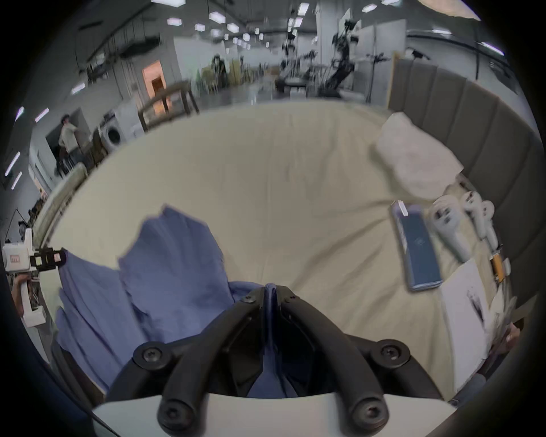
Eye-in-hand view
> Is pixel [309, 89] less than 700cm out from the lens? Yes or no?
yes
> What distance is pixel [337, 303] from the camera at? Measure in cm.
15.7
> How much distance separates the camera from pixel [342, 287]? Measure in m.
0.168
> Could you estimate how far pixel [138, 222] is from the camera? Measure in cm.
25.7
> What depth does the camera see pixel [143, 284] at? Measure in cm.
16.5
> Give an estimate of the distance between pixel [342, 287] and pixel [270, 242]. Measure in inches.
4.2
